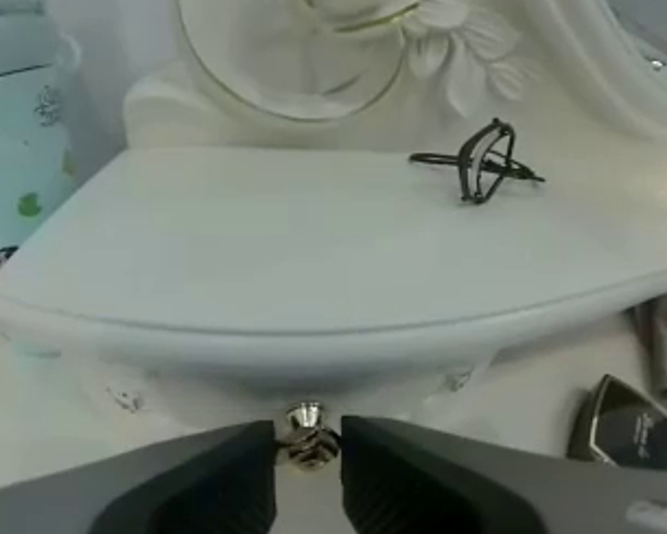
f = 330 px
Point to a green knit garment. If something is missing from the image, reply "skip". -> skip
